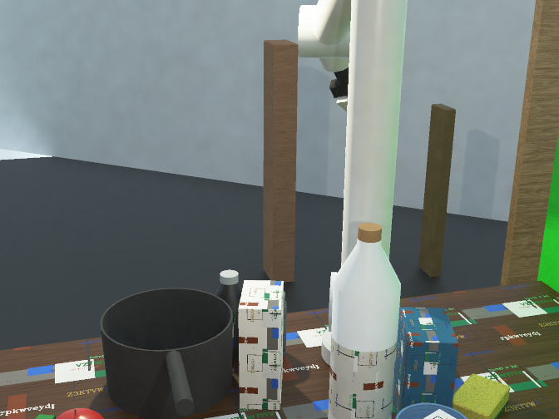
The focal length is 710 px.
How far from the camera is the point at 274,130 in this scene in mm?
2926

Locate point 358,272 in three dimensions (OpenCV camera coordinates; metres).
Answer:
(0.099, 0.079, 0.902)

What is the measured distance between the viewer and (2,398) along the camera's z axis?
1078mm

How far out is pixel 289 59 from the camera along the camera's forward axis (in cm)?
284.4

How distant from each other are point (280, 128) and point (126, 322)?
186.6 centimetres

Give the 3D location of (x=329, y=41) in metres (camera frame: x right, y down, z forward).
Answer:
(0.093, -0.310, 1.315)

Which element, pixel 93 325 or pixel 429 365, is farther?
pixel 93 325

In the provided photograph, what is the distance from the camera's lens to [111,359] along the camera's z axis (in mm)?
1036

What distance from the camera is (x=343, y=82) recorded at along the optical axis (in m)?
1.45

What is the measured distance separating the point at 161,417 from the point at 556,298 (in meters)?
0.82

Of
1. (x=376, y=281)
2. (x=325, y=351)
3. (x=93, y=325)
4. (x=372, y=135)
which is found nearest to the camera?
(x=376, y=281)

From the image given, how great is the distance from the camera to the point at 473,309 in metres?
1.36

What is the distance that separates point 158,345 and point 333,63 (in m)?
0.63

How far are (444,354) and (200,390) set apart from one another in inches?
13.92

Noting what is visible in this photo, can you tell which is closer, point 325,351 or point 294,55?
point 325,351

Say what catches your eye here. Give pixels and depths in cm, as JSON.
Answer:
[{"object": "sponge", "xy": [481, 398], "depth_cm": 103.9}, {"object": "bottle", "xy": [364, 331], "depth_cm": 91.0}, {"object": "pot", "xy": [166, 330], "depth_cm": 120.0}, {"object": "box", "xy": [424, 358], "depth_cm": 94.7}]

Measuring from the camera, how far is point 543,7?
210.2 cm

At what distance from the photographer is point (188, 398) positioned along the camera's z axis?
2.751 ft
